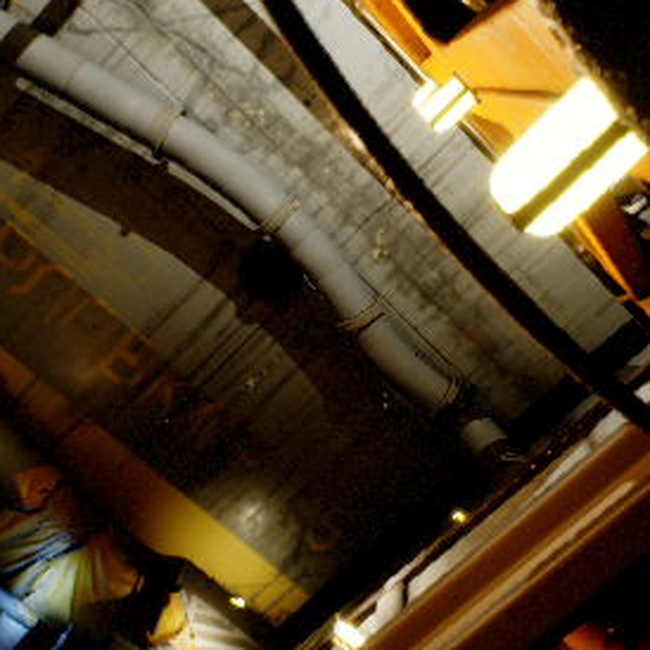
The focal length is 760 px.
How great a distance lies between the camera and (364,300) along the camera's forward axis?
8.83 meters

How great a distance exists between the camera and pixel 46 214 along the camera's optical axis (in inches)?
396

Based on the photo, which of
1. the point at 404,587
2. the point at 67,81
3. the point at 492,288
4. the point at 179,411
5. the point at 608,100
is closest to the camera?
the point at 608,100

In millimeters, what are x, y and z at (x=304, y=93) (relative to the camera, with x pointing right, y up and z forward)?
(-192, 2806, 9306)

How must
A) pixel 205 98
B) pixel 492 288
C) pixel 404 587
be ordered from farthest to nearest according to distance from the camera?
1. pixel 205 98
2. pixel 404 587
3. pixel 492 288

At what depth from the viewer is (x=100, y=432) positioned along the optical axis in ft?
35.9

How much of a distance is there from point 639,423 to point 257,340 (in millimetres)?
9925

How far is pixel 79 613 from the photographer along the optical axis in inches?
405

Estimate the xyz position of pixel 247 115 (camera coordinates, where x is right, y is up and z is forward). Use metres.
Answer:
(-0.88, 2.56, 9.45)

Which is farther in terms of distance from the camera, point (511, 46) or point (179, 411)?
point (179, 411)

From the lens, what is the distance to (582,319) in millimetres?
9833

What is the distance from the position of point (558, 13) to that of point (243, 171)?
8.33 m

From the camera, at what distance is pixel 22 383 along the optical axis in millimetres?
10799

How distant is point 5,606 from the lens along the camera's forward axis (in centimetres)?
990

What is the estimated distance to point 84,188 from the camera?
9910 mm

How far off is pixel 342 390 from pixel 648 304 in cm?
779

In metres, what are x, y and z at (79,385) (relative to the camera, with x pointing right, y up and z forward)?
(-3.24, -0.82, 10.74)

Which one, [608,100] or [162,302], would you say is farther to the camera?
[162,302]

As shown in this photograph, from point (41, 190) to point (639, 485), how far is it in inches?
347

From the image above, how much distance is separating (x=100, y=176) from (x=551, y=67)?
975 cm

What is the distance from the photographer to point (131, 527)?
11366mm

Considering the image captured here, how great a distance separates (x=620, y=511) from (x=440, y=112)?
195cm
